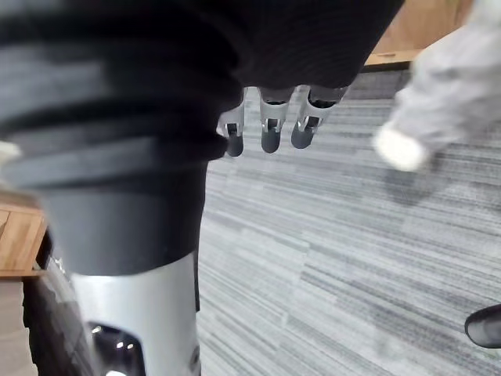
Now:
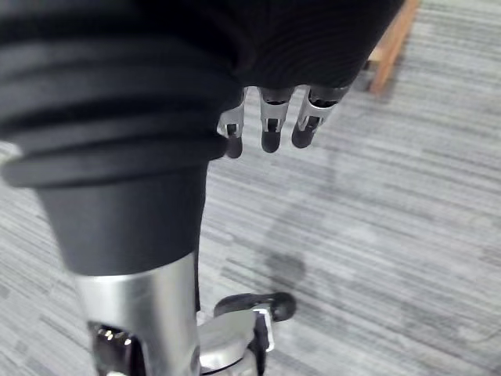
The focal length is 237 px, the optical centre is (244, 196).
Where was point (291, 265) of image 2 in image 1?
[371, 272]
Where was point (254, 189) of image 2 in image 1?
[326, 200]
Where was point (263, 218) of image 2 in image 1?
[337, 225]
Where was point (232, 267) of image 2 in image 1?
[310, 272]
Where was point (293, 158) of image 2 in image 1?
[364, 166]
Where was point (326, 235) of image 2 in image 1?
[406, 240]
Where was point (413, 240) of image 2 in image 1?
out of view
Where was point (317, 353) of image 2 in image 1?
[404, 361]
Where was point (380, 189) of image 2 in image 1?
[468, 188]
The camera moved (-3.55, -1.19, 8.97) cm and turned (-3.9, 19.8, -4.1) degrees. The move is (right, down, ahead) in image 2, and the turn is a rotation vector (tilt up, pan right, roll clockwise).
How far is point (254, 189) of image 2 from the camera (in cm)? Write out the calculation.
In image 1: (326, 200)
Lens distortion: small
Without the rotation = (326, 200) rotated by (3.9, -19.8, 4.1) degrees = (241, 187)
Disparity in x = 241 - 254 = -13 px
Pixels from centre = 241 - 244 = -3 px
Depth = (focal length * move right - pixels from centre * move ahead) / disparity = (237 * (-3.55) - (-3) * 8.97) / (-13) = (-841.35 - (-26.91)) / (-13) = -814.44 / (-13) = 62.6 cm
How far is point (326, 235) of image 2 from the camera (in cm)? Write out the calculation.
In image 1: (406, 240)
Lens distortion: small
Without the rotation = (406, 240) rotated by (3.9, -19.8, 4.1) degrees = (302, 225)
Disparity in x = 302 - 326 = -24 px
Pixels from centre = 302 - 244 = 58 px
Depth = (focal length * move right - pixels from centre * move ahead) / disparity = (237 * (-3.55) - 58 * 8.97) / (-24) = (-841.35 - 520.26) / (-24) = -1361.61 / (-24) = 56.7 cm
